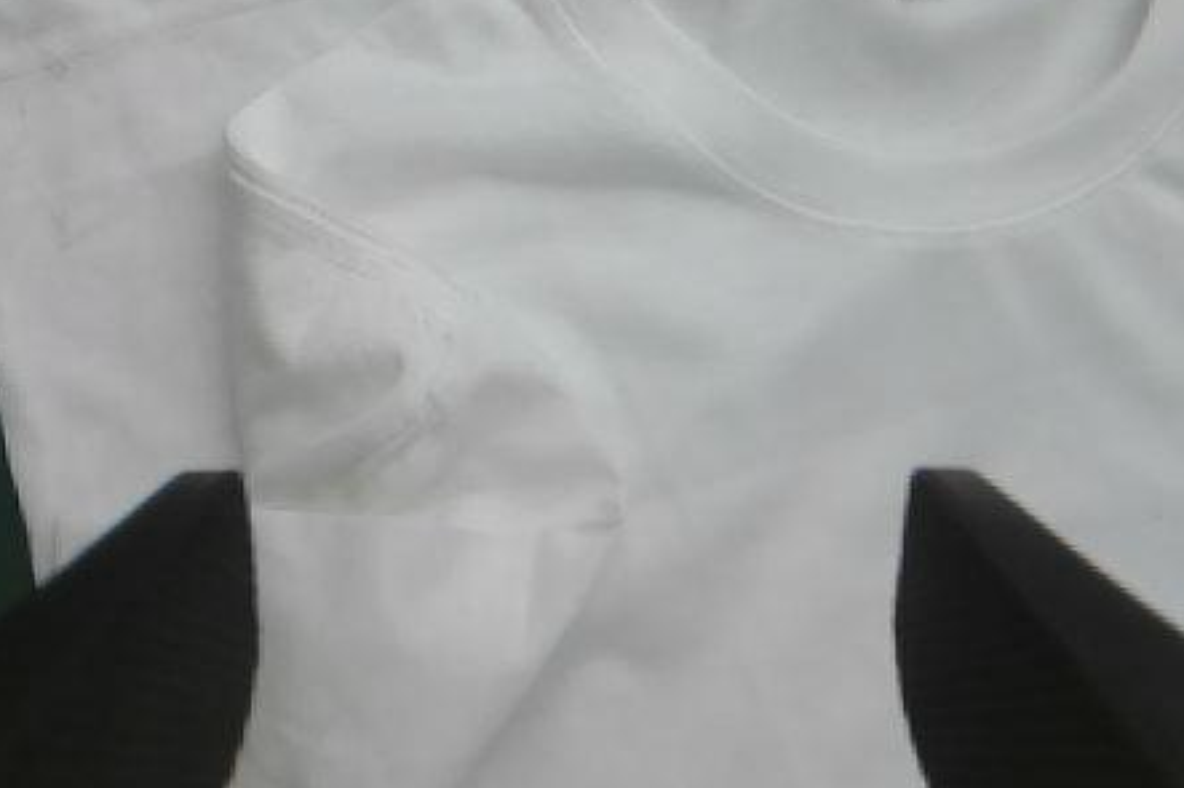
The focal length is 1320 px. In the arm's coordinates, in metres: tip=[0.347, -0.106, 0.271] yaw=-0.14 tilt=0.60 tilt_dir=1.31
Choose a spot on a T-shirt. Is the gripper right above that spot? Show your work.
T-shirt: at (998, 140)
Spot straight below the gripper: (517, 540)
Error right in the picture ≈ 0.123 m
Error up in the picture ≈ 0.095 m
Picture right, in the arm's axes = (cos(yaw), sin(yaw)) = (cos(-0.14), sin(-0.14)) = (0.990, -0.140)
Picture up, in the arm's axes = (-sin(yaw), cos(yaw)) = (0.140, 0.990)
Move = error right × picture right + error up × picture up = 0.123 × (0.990, -0.140) + 0.095 × (0.140, 0.990) = (0.135, 0.077) m
Goal = tip + move = (0.347, -0.106) + (0.135, 0.077) = (0.482, -0.029) m
Distance to move = √(0.135² + 0.077²) = 0.155 m
Lined up (within 0.02 m)? 0.155 ≥ 0.02, so no
